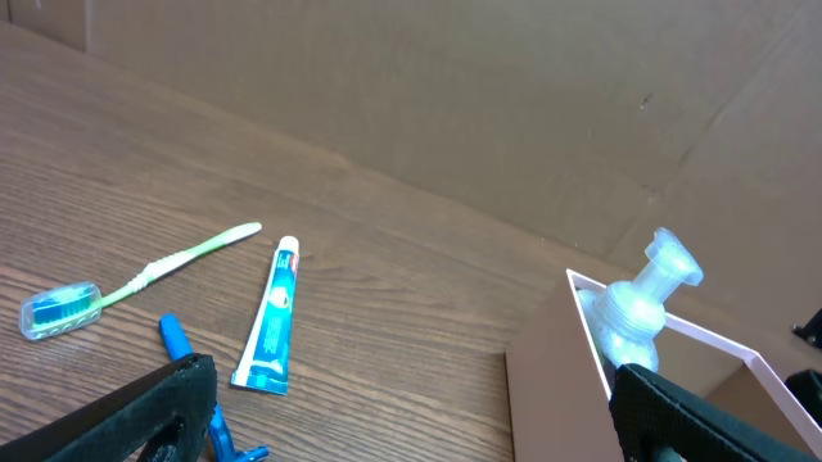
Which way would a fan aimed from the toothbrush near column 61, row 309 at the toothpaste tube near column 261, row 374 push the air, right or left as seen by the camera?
right
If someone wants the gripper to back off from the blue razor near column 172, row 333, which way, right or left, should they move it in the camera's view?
right
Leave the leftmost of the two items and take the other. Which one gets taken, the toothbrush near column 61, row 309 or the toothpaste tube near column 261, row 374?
the toothpaste tube
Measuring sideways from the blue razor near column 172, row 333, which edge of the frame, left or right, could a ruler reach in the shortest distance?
left
